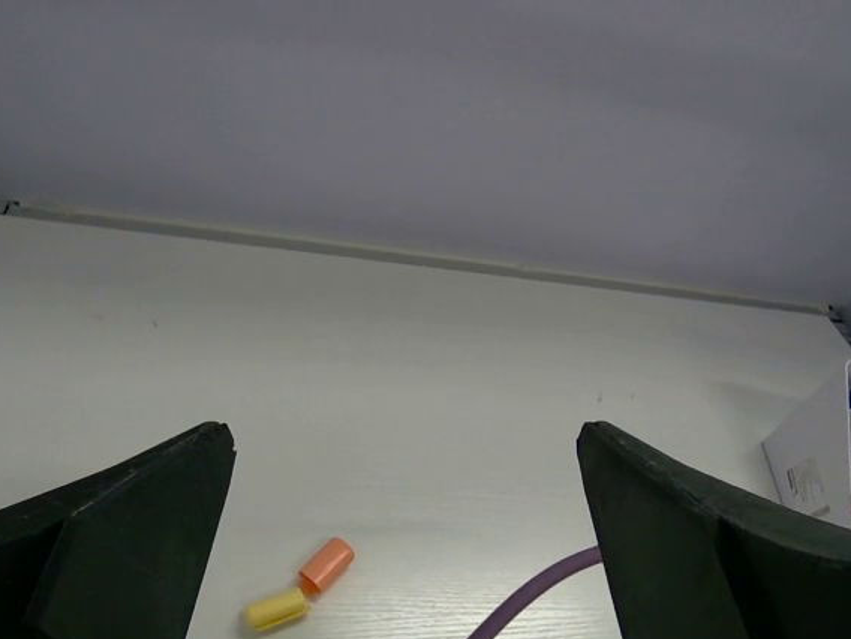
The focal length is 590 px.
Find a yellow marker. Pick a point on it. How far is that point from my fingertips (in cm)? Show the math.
Where the fingertips would meet: at (403, 432), depth: about 14.9 cm
Yellow marker: at (288, 606), depth: about 40.8 cm
Ahead = object depth - fingertip depth = 40.8 - 14.9 = 25.9 cm
Right of the fingertips: about -9.1 cm
Down from the fingertips: about 15.0 cm
Distance = sqrt(ahead^2 + right^2 + down^2) = sqrt(25.9^2 + (-9.1)^2 + 15.0^2) = 31.3 cm
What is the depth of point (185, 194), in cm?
65.5
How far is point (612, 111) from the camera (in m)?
0.634
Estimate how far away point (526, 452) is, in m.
0.569
